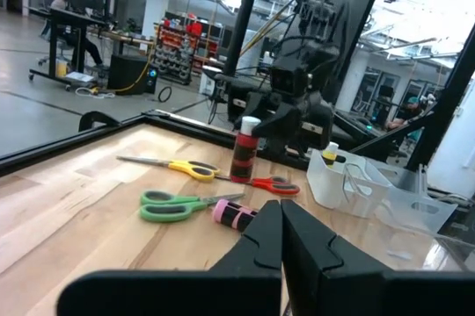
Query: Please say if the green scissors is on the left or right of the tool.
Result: Left
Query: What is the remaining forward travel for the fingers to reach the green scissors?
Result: 25.9 centimetres
